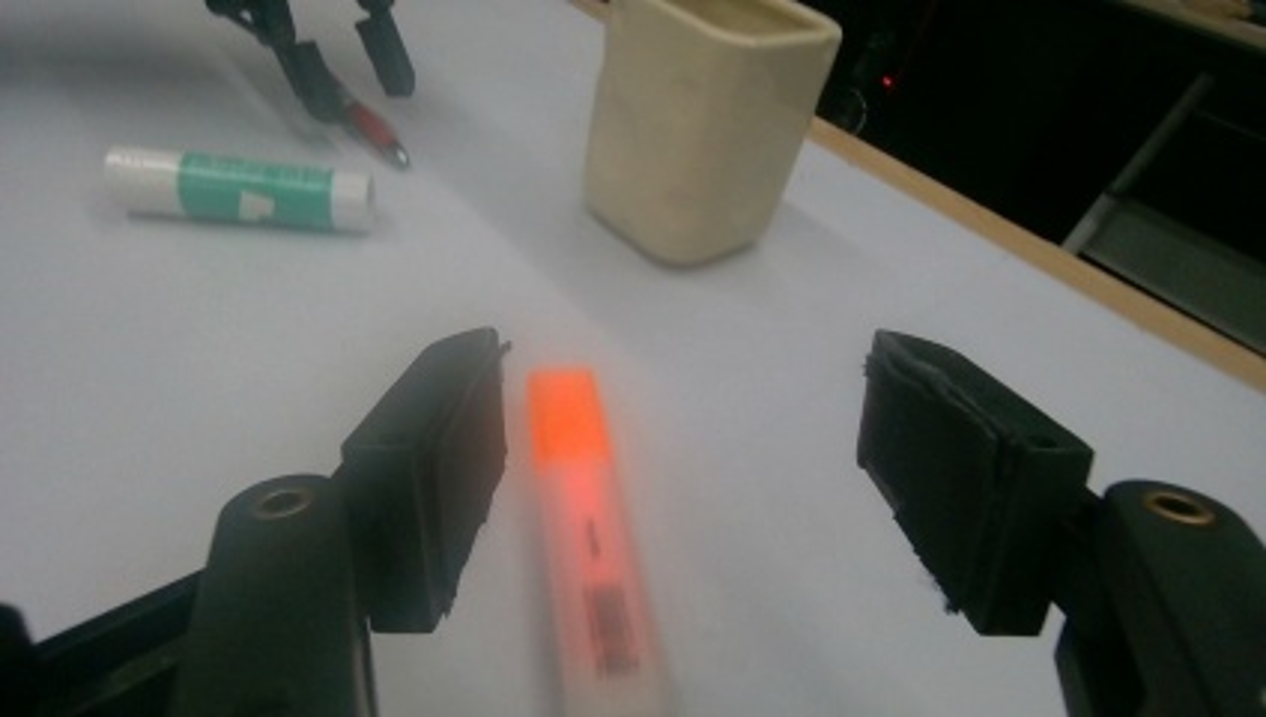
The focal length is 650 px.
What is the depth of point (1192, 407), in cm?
31.0
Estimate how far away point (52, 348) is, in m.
0.208
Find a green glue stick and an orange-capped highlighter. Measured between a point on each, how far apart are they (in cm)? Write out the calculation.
Green glue stick: at (192, 186), depth ≈ 25.4 cm
Orange-capped highlighter: at (604, 631), depth ≈ 16.0 cm
Gap across the image ≈ 21.4 cm
Depth gap = 25.4 − 16.0 = 9.4 cm
Straight-line distance = √(gap across the image² + depth gap²) = √(21.4² + 9.4²) = 23.4 cm
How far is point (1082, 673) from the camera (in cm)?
6.6
